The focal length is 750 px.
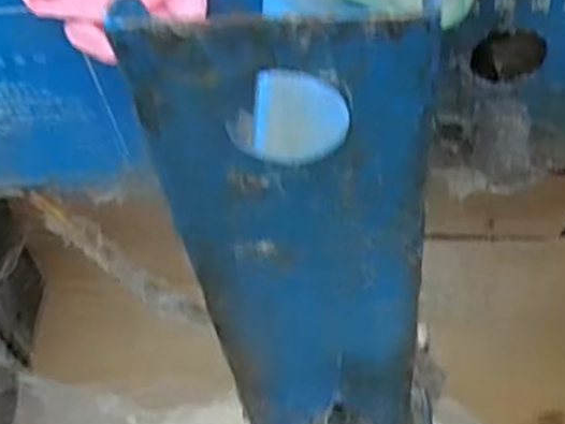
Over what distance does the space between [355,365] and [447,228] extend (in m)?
0.387

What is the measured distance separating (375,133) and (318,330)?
8.6 cm

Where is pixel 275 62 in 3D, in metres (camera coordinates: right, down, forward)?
(-0.001, -0.027, 0.138)

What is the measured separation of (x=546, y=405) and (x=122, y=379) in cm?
38.8

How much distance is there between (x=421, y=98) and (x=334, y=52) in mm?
21

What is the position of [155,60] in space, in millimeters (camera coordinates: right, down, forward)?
(-23, -28, 138)

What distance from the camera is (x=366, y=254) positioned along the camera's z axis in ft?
0.613

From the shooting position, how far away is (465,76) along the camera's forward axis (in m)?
0.393

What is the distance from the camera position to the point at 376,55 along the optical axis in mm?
134

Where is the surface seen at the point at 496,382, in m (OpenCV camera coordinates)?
(0.199, 0.158, 0.688)

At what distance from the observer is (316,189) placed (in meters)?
0.167

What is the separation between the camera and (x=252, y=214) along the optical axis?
0.573 ft

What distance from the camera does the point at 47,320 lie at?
2.440 ft

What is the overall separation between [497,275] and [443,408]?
0.418ft

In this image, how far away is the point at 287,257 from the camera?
0.189m

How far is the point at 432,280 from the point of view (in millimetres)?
670

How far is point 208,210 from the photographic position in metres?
0.174
